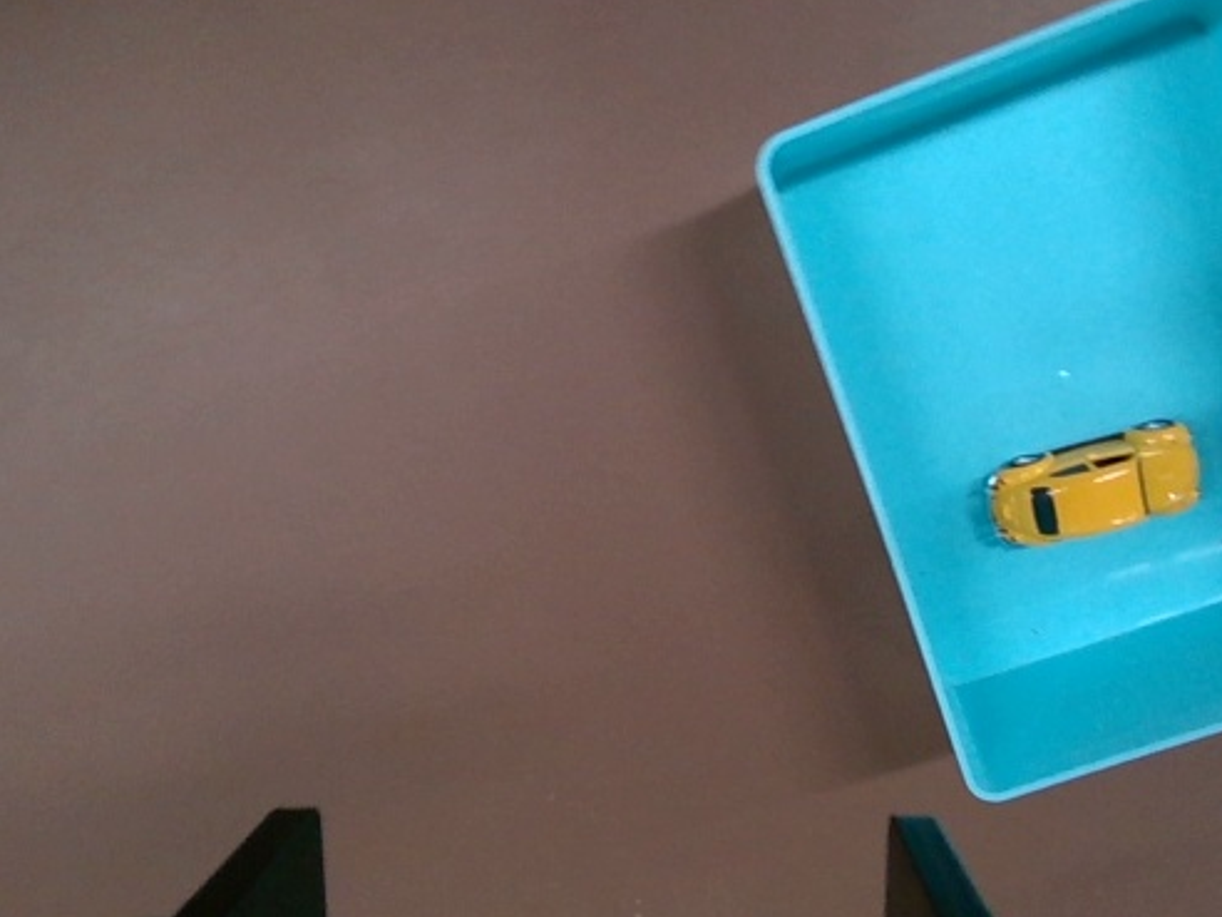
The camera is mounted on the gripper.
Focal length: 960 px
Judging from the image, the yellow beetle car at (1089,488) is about 10.1 centimetres long.
